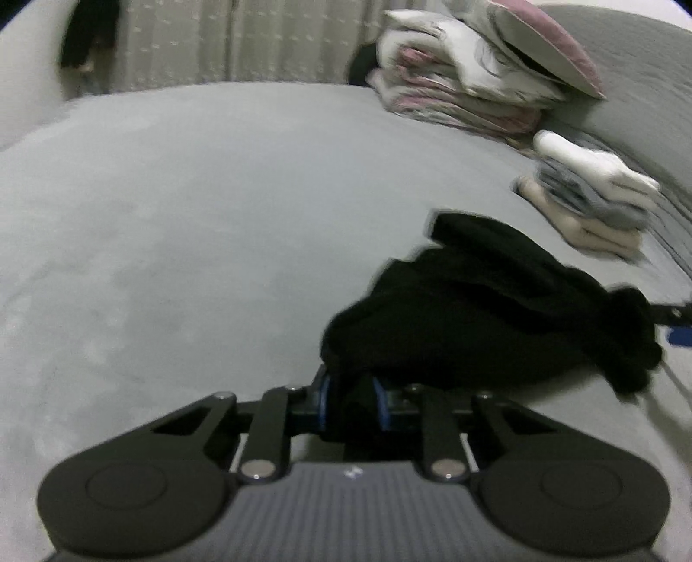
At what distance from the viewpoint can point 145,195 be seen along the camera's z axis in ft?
1.006

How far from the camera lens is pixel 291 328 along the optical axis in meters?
0.206

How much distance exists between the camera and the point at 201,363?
17.4cm

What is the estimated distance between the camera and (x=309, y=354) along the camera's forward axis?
0.635ft

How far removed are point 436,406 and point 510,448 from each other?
2.9 cm

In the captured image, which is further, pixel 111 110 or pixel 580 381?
pixel 111 110

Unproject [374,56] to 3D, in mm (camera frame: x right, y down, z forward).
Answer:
(112, -1374, 1451)

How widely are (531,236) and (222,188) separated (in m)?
0.391

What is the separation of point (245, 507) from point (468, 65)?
96.3 cm

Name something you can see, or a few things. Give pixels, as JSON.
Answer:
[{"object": "crumpled black garment", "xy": [484, 315]}]

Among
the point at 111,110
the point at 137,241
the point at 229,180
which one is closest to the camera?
the point at 137,241

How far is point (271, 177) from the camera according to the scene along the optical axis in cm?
36.9

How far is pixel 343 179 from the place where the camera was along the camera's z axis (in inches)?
15.44

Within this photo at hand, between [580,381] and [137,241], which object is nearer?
[580,381]

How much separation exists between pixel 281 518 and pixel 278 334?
0.161 metres

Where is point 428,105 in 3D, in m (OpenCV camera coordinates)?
(0.215, -0.560, 0.800)

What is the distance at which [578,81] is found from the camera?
22.44 inches

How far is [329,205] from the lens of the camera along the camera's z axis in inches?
13.11
